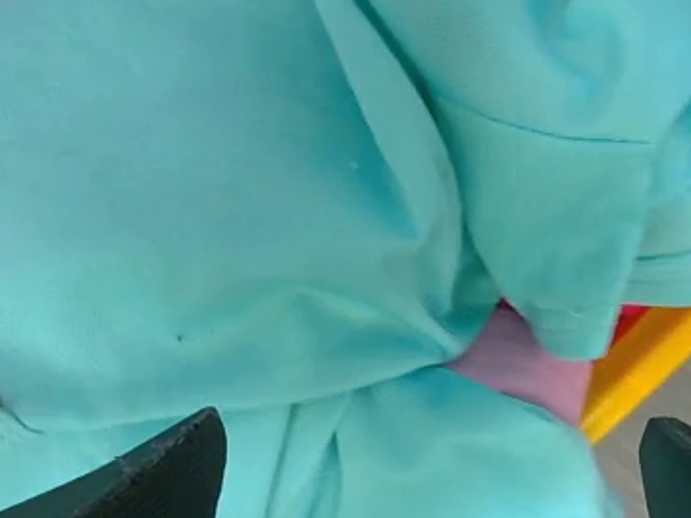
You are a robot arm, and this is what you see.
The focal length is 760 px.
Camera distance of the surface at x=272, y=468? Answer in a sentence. The distance between the lens and the surface at x=272, y=468 is 7.6 in.
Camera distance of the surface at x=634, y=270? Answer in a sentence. The distance between the lens and the surface at x=634, y=270 is 7.2 in.
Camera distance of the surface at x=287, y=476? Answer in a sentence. The distance between the lens and the surface at x=287, y=476 is 7.8 in.
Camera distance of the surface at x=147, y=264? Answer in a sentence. The distance between the lens and the surface at x=147, y=264 is 7.3 in.
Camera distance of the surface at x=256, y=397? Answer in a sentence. The distance between the lens and the surface at x=256, y=397 is 7.4 in.
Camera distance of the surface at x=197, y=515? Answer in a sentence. The distance between the lens and the surface at x=197, y=515 is 5.2 in.
